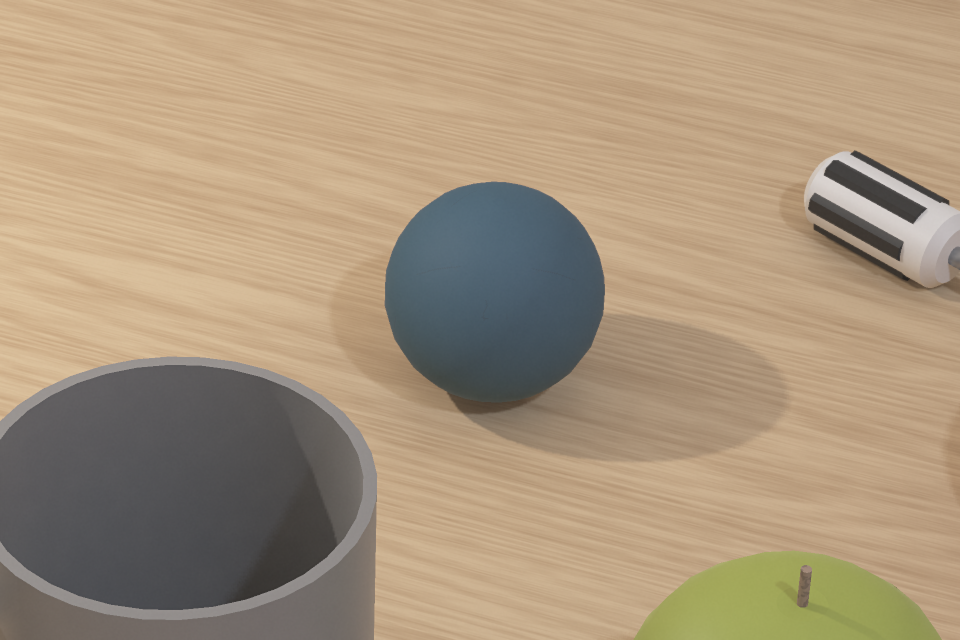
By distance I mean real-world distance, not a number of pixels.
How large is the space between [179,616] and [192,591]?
107 millimetres

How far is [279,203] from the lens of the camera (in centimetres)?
103.0

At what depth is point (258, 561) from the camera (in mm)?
837

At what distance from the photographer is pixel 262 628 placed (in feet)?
2.453

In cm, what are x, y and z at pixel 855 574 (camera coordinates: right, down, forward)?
(8.4, 5.7, 80.6)

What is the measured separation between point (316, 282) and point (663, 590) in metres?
0.154

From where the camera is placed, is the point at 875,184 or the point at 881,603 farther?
the point at 875,184

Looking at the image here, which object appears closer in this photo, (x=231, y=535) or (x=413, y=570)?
(x=231, y=535)

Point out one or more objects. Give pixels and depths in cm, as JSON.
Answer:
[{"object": "screwdriver", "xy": [885, 218], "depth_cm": 100.0}]

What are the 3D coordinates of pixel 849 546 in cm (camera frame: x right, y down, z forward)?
(9.4, 5.8, 92.0)

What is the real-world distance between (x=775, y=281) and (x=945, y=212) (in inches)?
2.01

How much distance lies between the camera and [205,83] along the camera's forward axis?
3.534ft

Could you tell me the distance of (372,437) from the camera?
3.111ft

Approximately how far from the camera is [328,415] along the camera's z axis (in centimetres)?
79.4

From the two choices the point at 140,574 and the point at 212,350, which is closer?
the point at 140,574

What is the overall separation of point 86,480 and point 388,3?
1.091 feet

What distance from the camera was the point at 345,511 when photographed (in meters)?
0.802

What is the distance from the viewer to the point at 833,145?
3.484 feet
